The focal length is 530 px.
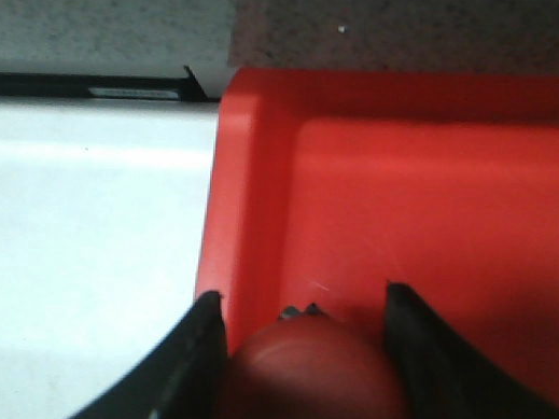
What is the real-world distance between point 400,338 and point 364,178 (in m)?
0.111

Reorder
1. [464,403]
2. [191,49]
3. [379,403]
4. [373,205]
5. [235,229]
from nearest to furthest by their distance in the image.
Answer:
[464,403] → [379,403] → [191,49] → [235,229] → [373,205]

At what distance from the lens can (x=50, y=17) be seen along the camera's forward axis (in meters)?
0.146

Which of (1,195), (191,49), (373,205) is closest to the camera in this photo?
(191,49)

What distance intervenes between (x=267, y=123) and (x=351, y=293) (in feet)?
0.225

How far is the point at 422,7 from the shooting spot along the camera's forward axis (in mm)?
122

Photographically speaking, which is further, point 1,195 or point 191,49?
point 1,195

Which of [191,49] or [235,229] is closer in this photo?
[191,49]

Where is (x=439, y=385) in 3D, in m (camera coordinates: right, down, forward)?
(0.023, 0.025, 0.076)

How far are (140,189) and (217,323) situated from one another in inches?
5.03

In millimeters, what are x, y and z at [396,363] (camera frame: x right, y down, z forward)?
(22, 29, 101)

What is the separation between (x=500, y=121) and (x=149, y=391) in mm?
164

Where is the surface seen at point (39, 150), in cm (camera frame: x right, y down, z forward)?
(-10.0, -2.5, 22.6)

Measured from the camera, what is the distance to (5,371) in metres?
0.205

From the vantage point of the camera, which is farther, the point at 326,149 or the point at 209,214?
the point at 326,149

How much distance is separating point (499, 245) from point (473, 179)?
2.6 cm

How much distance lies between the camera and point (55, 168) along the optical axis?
0.732 ft

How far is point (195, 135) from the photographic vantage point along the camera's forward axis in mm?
218

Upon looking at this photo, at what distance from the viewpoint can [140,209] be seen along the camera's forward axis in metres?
0.214

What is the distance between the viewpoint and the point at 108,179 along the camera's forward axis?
0.219 meters

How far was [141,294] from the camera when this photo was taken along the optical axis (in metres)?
0.205

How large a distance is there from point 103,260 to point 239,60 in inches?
3.94

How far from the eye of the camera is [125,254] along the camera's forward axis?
21.0 centimetres
